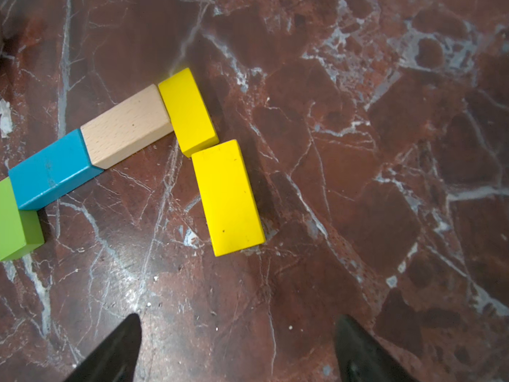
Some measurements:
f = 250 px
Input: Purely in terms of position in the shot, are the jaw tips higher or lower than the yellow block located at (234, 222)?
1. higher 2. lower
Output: 2.
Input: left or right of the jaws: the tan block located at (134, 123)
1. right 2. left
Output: 2.
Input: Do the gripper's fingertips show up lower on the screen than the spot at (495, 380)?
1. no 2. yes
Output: 1.
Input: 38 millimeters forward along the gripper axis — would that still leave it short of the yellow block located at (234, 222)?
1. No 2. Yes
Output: 2.
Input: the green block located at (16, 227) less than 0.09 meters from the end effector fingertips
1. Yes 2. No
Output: 2.
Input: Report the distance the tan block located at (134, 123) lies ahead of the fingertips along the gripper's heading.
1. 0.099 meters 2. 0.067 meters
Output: 1.
